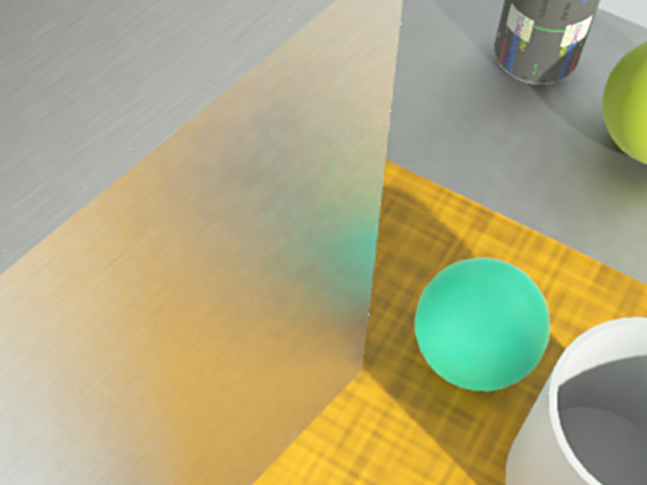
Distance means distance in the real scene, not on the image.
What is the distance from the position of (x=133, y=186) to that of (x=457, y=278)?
0.27 metres

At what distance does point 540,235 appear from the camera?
54.1 centimetres

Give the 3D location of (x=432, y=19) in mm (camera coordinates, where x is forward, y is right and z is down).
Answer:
(622, 71, -145)

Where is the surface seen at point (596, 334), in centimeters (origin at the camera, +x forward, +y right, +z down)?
(40.0, 11.3, 3.8)

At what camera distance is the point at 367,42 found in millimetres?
267

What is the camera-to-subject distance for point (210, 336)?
310 mm

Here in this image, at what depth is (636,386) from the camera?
1.485 ft

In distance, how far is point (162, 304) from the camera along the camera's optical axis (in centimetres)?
26.8

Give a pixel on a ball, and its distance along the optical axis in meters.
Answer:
(481, 324), 0.444 meters

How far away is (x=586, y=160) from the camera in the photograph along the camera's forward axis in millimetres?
567

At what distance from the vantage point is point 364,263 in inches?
15.36

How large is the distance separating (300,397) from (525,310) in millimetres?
112

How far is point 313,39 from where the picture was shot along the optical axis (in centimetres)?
24.2
